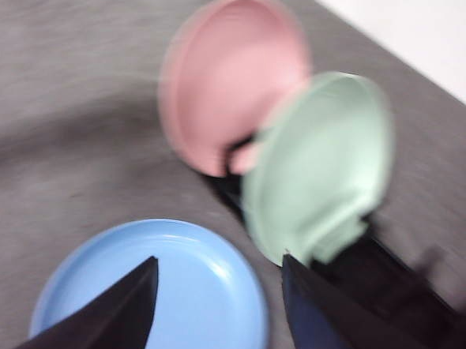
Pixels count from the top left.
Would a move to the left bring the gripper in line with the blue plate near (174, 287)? Yes
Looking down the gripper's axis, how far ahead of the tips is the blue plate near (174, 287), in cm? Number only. 19
